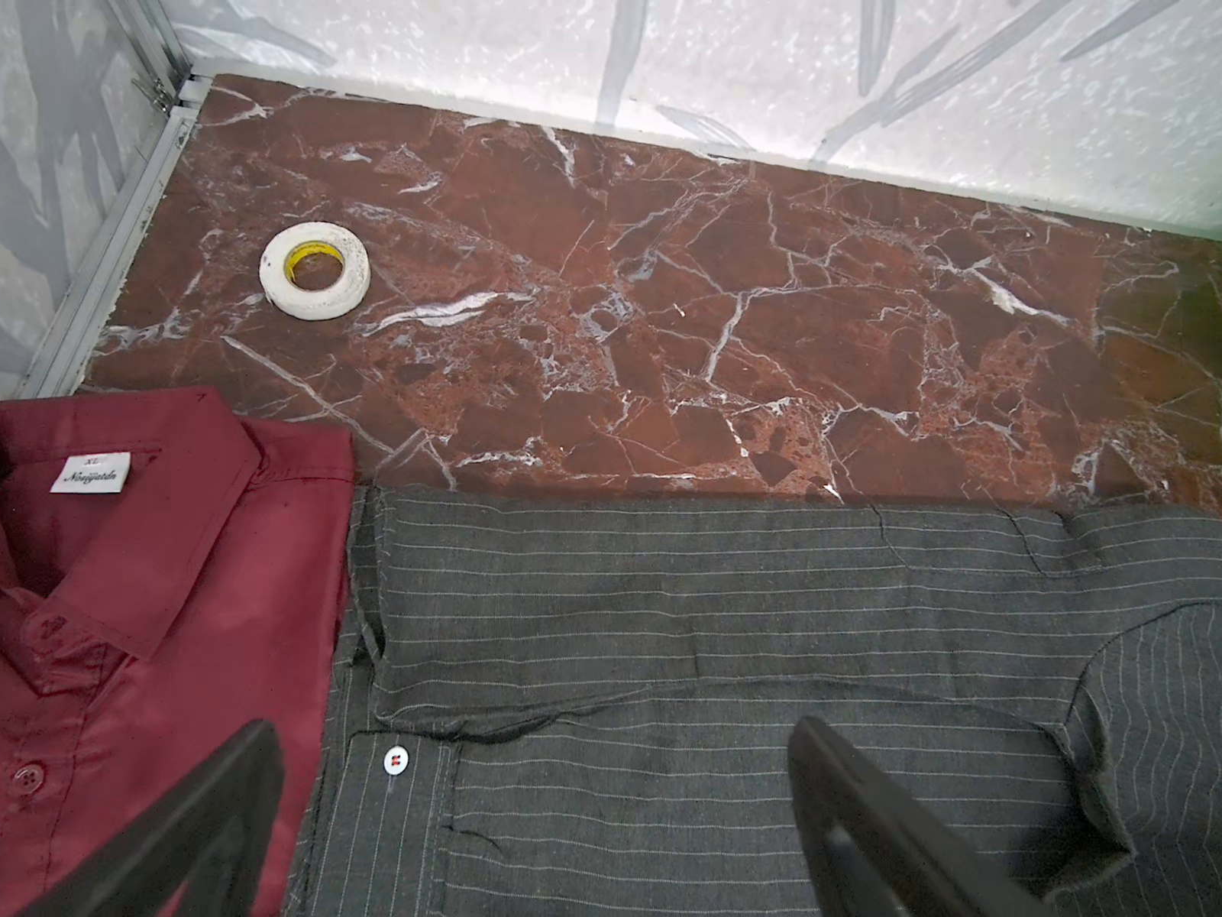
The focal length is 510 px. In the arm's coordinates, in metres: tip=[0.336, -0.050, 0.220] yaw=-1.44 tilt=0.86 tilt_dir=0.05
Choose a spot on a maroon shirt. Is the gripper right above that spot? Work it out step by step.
Maroon shirt: pixel (46, 641)
Going straight down, the gripper lands at: (496, 711)
Gap right in the image ~ -0.219 m
Gap up in the image ~ 0.033 m
Image right, in the arm's axes = (cos(yaw), sin(yaw)) = (cos(-1.44), sin(-1.44)) = (0.130, -0.991)
Image up, in the arm's axes = (-sin(yaw), cos(yaw)) = (0.991, 0.130)
Move = gap right * image right + gap up * image up = -0.219 * (0.130, -0.991) + 0.033 * (0.991, 0.130) = (0.004, 0.221) m
Target = tip + move = (0.336, -0.050) + (0.004, 0.221) = (0.340, 0.171) m
Distance to move = sqrt(0.004**2 + 0.221**2) = 0.221 m
Lined up (within 0.02 m)? 0.221 >= 0.02, so no
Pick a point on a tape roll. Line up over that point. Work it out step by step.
Tape roll: pixel (305, 240)
Going straight down, the gripper lands at: (496, 711)
Gap right in the image ~ -0.142 m
Gap up in the image ~ 0.290 m
Image right, in the arm's axes = (cos(yaw), sin(yaw)) = (cos(-1.44), sin(-1.44)) = (0.130, -0.991)
Image up, in the arm's axes = (-sin(yaw), cos(yaw)) = (0.991, 0.130)
Move = gap right * image right + gap up * image up = -0.142 * (0.130, -0.991) + 0.290 * (0.991, 0.130) = (0.269, 0.178) m
Target = tip + move = (0.336, -0.050) + (0.269, 0.178) = (0.605, 0.128) m
Distance to move = sqrt(0.269**2 + 0.178**2) = 0.323 m
Lined up before the move (within 0.02 m)? 0.323 >= 0.02, so no
